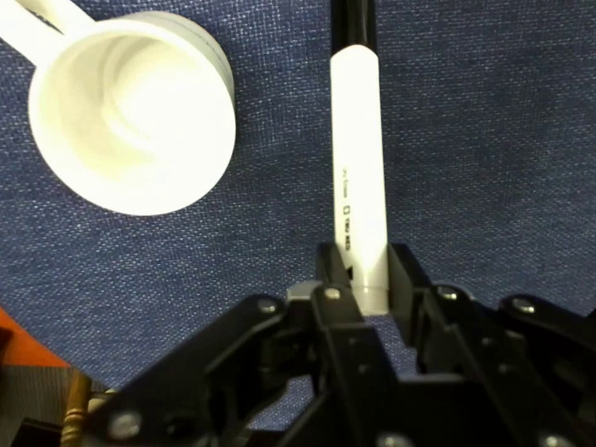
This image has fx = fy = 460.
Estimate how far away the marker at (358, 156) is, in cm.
17.8
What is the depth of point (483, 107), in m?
0.33
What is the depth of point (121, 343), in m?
0.41
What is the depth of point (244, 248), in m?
0.37
